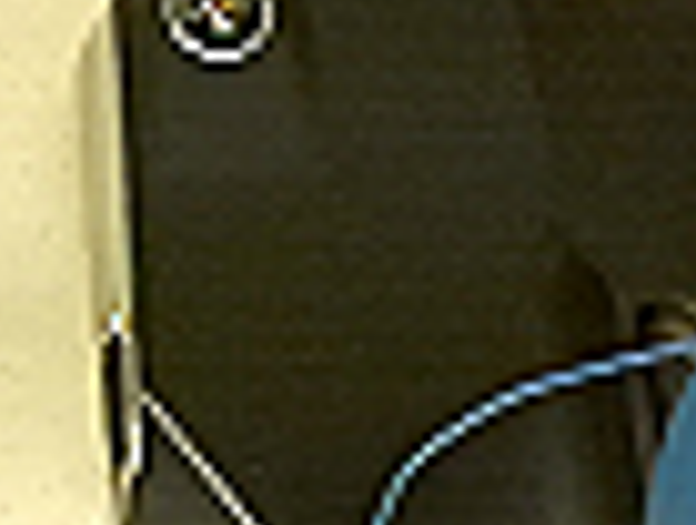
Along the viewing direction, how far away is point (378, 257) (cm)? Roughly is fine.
45
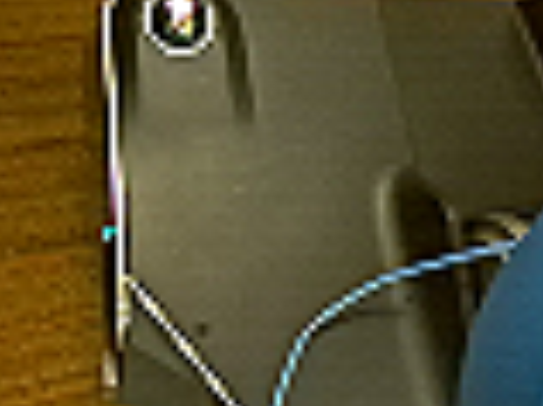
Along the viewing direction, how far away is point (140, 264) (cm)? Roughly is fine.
42
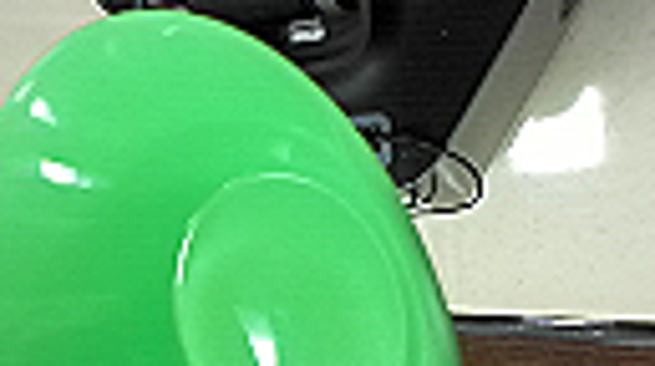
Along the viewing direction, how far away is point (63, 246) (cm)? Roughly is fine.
18
